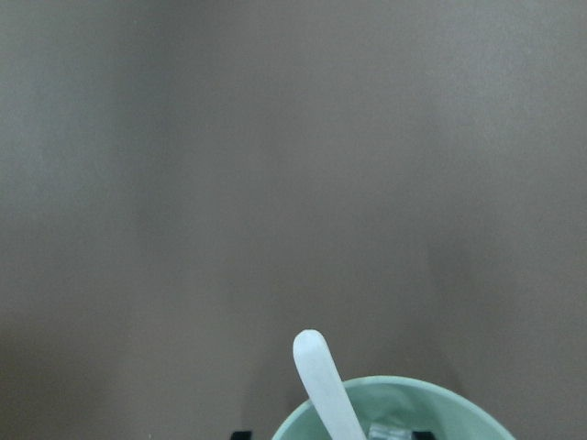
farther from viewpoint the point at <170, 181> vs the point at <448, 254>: The point at <170, 181>.
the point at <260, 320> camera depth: 273 millimeters.
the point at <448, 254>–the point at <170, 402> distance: 201 millimeters.
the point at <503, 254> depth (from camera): 243 millimeters.
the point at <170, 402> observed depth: 278 millimeters.
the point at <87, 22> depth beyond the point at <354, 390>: 152 millimeters.
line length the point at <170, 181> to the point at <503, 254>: 225 millimeters.
